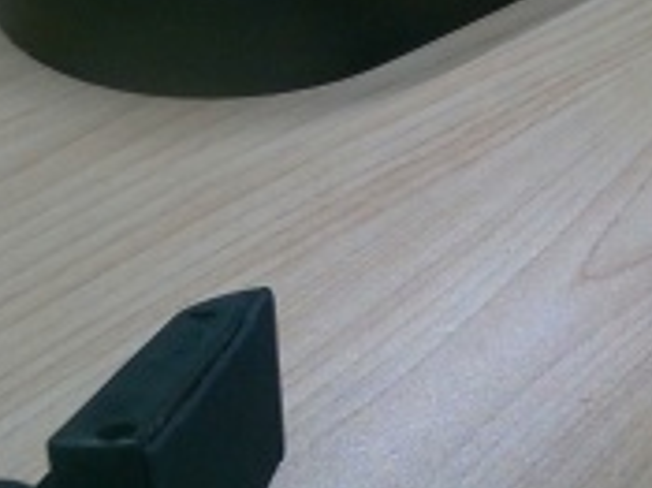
(1) Of the spot at pixel (x=326, y=106) and the spot at pixel (x=650, y=441), which has the smaller depth?
Solution: The spot at pixel (x=650, y=441)
(2) How far is the spot at pixel (x=650, y=441) to the spot at pixel (x=326, y=106)? Round it.
Solution: 13 centimetres
(3) Measure the spot at pixel (x=337, y=57) to the spot at pixel (x=5, y=396), straight line. Round it.
Solution: 12 centimetres
(4) how far away is the spot at pixel (x=337, y=57) from the camera in this shot
Round it.
Solution: 23 centimetres
